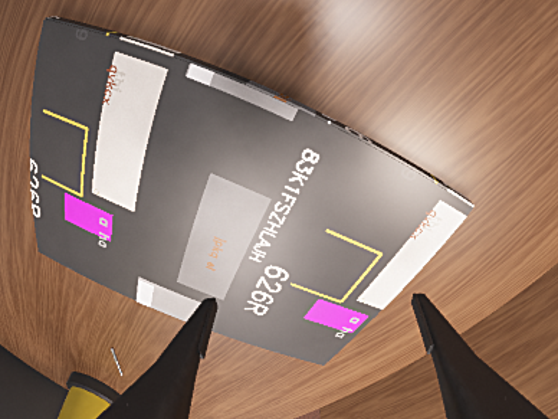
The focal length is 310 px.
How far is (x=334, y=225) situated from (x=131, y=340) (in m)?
0.23

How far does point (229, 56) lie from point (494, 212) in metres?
0.16

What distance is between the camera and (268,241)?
0.17 meters

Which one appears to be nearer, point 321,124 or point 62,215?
point 321,124

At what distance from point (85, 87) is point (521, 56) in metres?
0.21

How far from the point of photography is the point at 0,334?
12.96 inches

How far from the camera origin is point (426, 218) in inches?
5.85

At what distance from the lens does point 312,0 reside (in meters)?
0.11

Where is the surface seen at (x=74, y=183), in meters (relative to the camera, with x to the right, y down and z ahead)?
(-0.122, -0.017, 0.159)

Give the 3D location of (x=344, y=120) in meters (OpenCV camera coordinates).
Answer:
(0.029, -0.041, 0.138)

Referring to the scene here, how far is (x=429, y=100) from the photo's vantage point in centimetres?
12.7

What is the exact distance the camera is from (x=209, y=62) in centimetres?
13.0

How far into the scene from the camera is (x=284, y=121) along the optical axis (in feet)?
0.43

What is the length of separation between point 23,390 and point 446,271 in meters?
0.64

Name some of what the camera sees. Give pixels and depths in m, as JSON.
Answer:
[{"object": "book", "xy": [222, 195], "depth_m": 0.154}]

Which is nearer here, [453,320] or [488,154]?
[488,154]

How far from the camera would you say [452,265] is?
0.17 metres
